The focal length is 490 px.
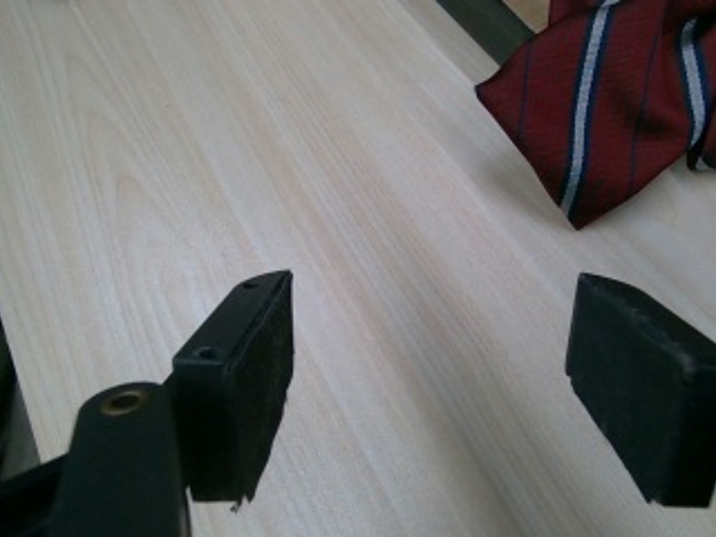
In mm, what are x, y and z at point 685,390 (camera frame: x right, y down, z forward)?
(46, 17, 65)

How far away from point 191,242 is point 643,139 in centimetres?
17.0

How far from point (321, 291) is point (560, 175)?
0.093 m

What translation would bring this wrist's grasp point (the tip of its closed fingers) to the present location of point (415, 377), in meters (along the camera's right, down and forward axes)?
(0.005, 0.031, 0.054)

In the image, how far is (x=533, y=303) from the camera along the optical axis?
0.164 meters

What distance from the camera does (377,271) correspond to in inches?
7.07

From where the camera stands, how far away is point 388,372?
16.8 centimetres

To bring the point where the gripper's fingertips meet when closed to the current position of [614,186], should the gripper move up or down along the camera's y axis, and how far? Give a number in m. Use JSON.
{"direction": "up", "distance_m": 0.033}

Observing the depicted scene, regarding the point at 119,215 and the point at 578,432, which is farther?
the point at 119,215

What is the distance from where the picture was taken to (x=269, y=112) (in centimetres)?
21.2

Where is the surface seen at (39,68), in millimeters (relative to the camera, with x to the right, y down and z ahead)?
(-160, -101, 252)

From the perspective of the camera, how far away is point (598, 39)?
0.491ft

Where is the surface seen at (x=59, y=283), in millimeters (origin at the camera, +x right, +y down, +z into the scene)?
(-124, 6, 208)

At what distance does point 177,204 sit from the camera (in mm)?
208

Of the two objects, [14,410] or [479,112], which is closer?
[479,112]

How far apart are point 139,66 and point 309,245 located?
13.2 centimetres

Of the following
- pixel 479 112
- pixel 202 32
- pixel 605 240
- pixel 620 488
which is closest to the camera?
pixel 620 488

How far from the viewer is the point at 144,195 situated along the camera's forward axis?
21.3cm

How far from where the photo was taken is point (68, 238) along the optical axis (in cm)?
21.4

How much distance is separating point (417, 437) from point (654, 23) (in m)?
0.152

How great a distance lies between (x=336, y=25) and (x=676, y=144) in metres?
0.149

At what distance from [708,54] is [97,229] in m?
0.237

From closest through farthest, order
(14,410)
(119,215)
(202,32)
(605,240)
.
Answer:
(605,240) < (119,215) < (202,32) < (14,410)

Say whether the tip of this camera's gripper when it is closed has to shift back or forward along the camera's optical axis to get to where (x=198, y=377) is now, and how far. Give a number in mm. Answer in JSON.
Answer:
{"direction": "back", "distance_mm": 41}

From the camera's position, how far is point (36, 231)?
0.719 ft

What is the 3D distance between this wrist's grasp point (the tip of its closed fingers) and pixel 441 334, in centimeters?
6.0

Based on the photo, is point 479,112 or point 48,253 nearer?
point 479,112
